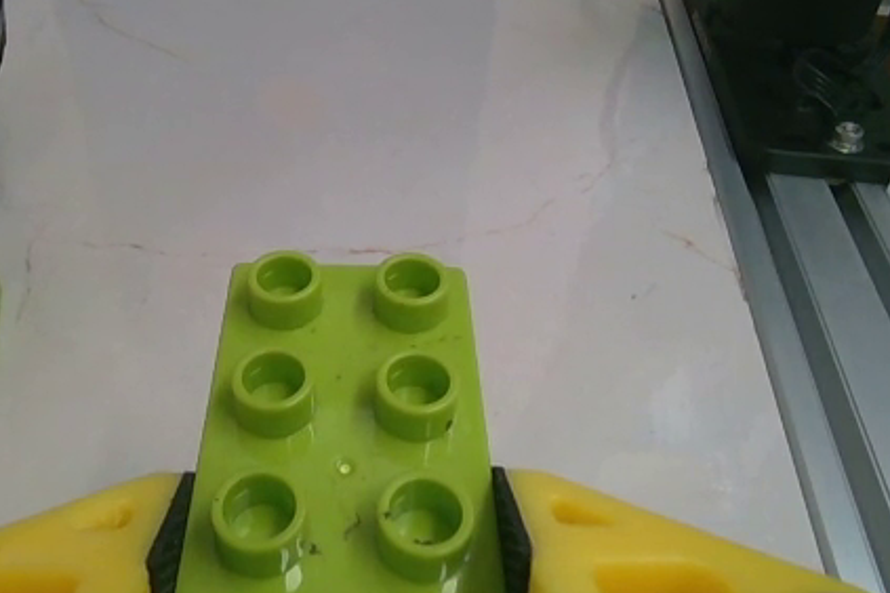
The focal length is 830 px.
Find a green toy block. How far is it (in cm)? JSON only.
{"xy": [344, 589], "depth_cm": 7.6}
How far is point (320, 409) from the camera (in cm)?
9.3
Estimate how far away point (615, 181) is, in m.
0.302
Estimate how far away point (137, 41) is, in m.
0.383
